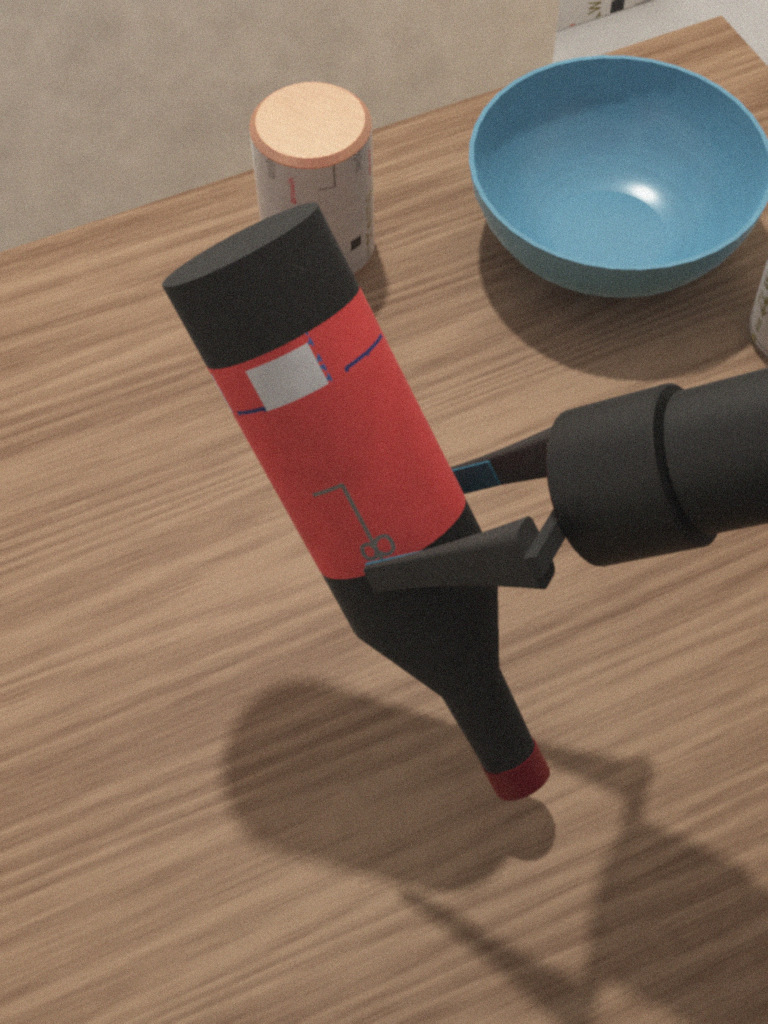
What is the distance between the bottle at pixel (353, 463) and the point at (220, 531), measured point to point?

Roughly 23.5 cm

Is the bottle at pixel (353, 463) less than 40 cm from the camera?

No

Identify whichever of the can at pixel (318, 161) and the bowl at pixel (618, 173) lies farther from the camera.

The bowl

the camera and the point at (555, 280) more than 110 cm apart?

No

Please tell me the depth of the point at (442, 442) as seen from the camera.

Roughly 86.7 cm

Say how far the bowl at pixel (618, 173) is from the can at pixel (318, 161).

Roughly 24.0 cm

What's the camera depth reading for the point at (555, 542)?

Roughly 58.1 cm

